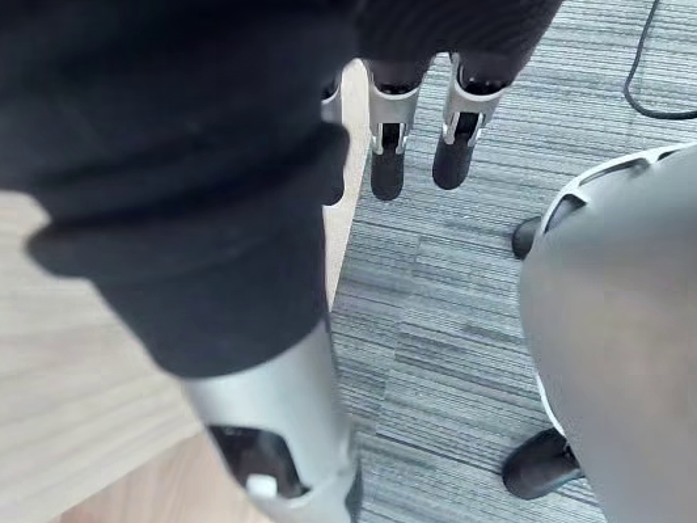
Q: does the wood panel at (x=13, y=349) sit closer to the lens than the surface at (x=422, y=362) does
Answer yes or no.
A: Yes.
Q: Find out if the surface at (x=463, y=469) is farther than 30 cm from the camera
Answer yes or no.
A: Yes.
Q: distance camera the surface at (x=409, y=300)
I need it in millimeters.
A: 611 mm.
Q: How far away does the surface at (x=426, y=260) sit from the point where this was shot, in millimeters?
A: 609 mm.
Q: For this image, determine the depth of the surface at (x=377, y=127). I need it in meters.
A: 0.142 m.
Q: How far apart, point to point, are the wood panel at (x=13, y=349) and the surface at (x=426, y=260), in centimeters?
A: 53.0 cm.
